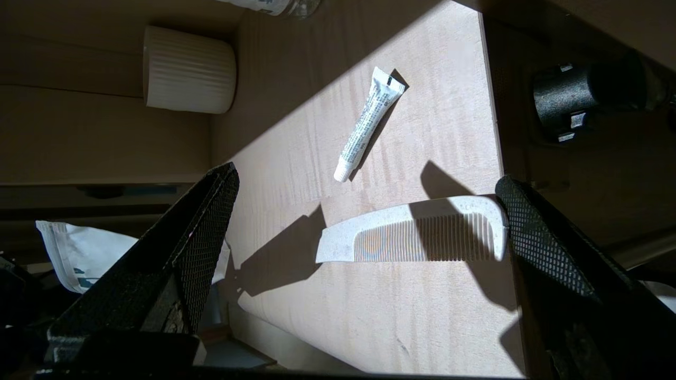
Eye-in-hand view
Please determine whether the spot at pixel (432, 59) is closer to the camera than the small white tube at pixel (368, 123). Yep
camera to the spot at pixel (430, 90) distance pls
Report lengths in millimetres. Approximately 164 mm
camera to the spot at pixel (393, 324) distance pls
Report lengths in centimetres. Approximately 19.2 cm
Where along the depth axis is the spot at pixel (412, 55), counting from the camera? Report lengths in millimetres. Approximately 174 mm
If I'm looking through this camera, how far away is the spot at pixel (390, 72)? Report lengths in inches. Approximately 7.4 in
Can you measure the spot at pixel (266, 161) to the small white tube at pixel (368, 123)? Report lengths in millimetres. Approximately 177 mm
